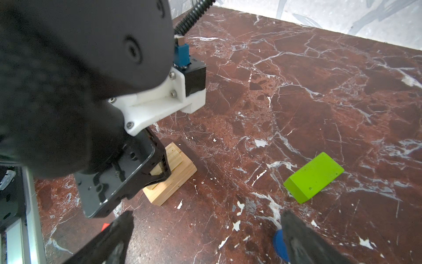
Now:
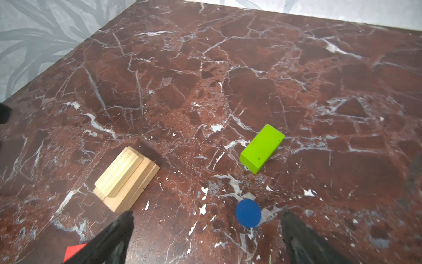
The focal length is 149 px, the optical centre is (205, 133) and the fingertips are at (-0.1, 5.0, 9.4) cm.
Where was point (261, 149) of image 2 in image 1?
[314, 179]
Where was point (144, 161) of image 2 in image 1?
[186, 161]
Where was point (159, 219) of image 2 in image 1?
[190, 222]
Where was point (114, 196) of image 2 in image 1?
[152, 188]
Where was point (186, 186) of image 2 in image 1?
[221, 196]
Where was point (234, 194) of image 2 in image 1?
[273, 219]
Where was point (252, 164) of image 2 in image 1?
[302, 192]
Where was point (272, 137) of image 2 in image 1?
[328, 168]
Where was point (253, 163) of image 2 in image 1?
[304, 192]
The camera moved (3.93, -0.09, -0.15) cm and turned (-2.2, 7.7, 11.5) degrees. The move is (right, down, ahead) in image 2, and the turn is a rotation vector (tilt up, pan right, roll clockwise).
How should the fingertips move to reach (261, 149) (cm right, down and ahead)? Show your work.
Match in image 1: (314, 179)
Lens distortion: small
With the camera's turn undone = (314, 179) rotated by (2.2, -7.7, -11.5) degrees = (291, 151)
Parallax in x = 291 - 261 = 30 px
Pixels from centre = 291 - 205 = 86 px
Depth = (focal length * move right - pixels from centre * move ahead) / parallax = (149 * 3.93 - 86 * (-0.15)) / 30 = (585.57 - (-12.9)) / 30 = 598.47 / 30 = 19.9 cm
Right of the camera = (x - centre x) * depth / focal length = (261 - 205) * 19.9 / 149 = 7.5 cm
Down from the camera = (y - centre y) * depth / focal length = (149 - 133) * 19.9 / 149 = 2.1 cm
Offset = (right, down, depth) - fingertips = (7.5, 2.1, 19.9) - (-0.1, 5.0, 9.4) = (7.6, -2.9, 10.5) cm
Is that point where the fingertips would close? no
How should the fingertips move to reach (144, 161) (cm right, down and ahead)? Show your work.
Match in image 1: (186, 161)
Lens distortion: small
With the camera's turn undone = (186, 161) rotated by (2.2, -7.7, -11.5) degrees = (171, 161)
Parallax in x = 171 - 144 = 27 px
Pixels from centre = 171 - 205 = -34 px
Depth = (focal length * move right - pixels from centre * move ahead) / parallax = (149 * 3.93 - (-34) * (-0.15)) / 27 = (585.57 - 5.1) / 27 = 580.47 / 27 = 21.5 cm
Right of the camera = (x - centre x) * depth / focal length = (144 - 205) * 21.5 / 149 = -8.8 cm
Down from the camera = (y - centre y) * depth / focal length = (161 - 133) * 21.5 / 149 = 4.0 cm
Offset = (right, down, depth) - fingertips = (-8.8, 4.0, 21.5) - (-0.1, 5.0, 9.4) = (-8.7, -1.0, 12.1) cm
Is that point where the fingertips would close? no
